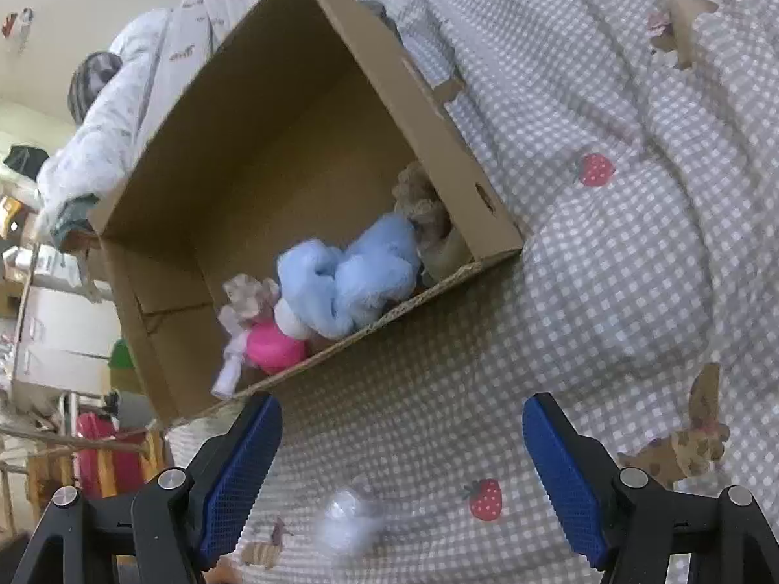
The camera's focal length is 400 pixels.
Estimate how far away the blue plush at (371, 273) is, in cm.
21.3
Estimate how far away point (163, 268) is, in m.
0.322
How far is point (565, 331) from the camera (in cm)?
16.6
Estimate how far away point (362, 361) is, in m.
0.240
